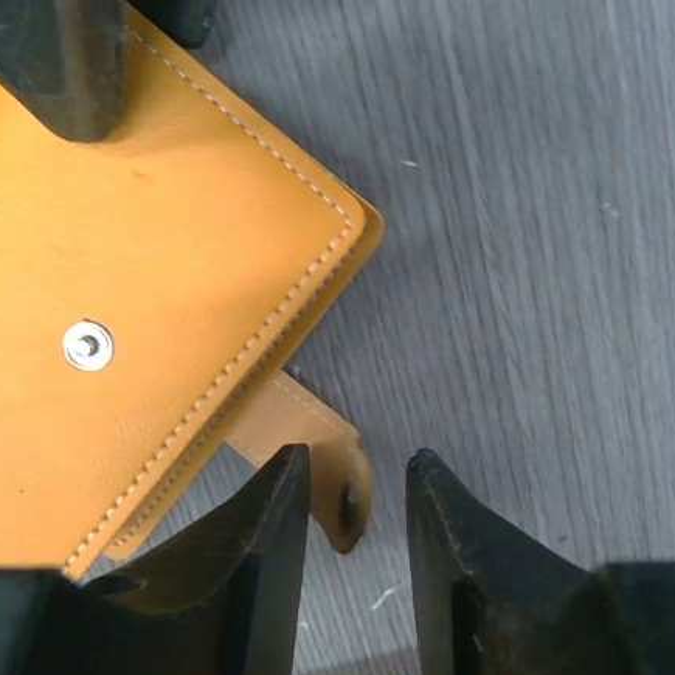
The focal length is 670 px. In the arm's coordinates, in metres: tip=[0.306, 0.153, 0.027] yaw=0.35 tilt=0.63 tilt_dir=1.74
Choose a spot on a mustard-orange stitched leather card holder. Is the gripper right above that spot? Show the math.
Mustard-orange stitched leather card holder: pixel (103, 280)
Where the gripper would land: (352, 456)
Gap right in the image ≈ -0.046 m
Gap up in the image ≈ 0.042 m
Image right, in the arm's axes = (cos(yaw), sin(yaw)) = (cos(0.35), sin(0.35)) = (0.939, 0.343)
Image up, in the arm's axes = (-sin(yaw), cos(yaw)) = (-0.343, 0.939)
Move = gap right * image right + gap up * image up = -0.046 * (0.939, 0.343) + 0.042 * (-0.343, 0.939) = (-0.058, 0.024) m
New position = tip + move = (0.306, 0.153) + (-0.058, 0.024) = (0.248, 0.177) m
Distance to move = sqrt((-0.058)^2 + 0.024^2) = 0.063 m
Lined up (within 0.02 m)? 0.063 >= 0.02, so no
